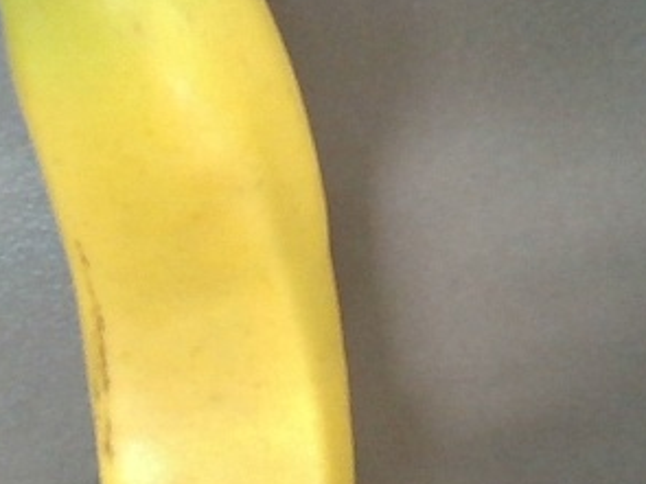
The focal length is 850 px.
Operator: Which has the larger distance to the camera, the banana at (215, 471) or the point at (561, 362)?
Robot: The point at (561, 362) is the more distant one.
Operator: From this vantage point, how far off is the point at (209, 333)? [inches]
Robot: The point at (209, 333) sits about 3.8 inches away.
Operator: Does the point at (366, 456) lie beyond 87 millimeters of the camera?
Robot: yes
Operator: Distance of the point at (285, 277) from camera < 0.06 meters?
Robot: no
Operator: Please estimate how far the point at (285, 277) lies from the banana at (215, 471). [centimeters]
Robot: ~2.4 centimeters
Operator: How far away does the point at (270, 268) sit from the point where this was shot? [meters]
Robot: Looks like 0.097 meters.
